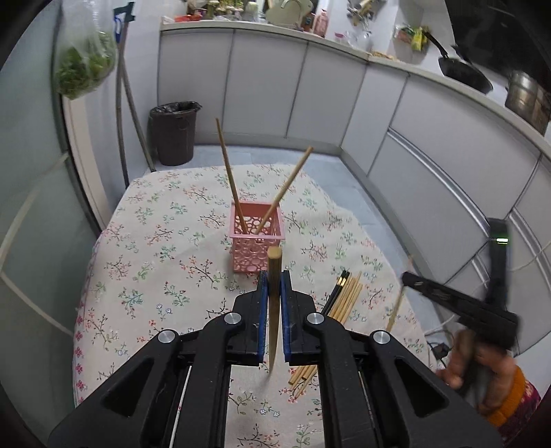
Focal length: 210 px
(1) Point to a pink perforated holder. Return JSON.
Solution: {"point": [257, 241]}
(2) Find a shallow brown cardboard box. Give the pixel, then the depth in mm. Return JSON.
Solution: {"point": null, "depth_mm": null}
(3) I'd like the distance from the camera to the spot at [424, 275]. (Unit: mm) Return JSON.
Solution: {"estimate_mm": 737}
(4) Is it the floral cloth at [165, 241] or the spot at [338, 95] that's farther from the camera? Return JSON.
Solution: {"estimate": "spot at [338, 95]"}
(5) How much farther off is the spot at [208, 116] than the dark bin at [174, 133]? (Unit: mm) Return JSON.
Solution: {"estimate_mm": 205}
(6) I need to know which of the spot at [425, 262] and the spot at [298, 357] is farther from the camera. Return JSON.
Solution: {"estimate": "spot at [425, 262]"}
